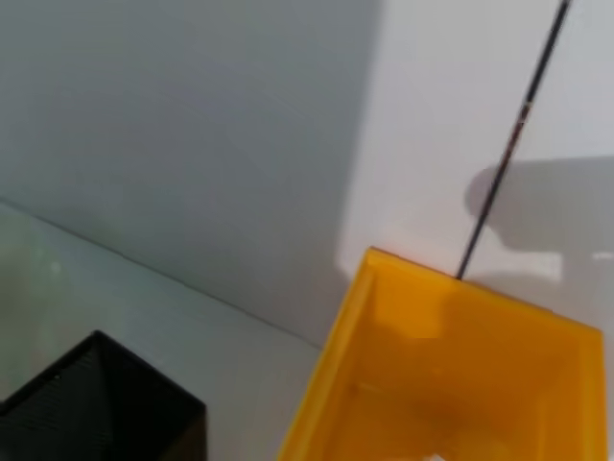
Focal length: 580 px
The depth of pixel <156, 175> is 15 in.
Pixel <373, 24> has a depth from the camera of 11 in.
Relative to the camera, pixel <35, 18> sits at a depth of 13 in.
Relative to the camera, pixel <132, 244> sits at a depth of 17 in.
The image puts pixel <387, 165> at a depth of 12 in.
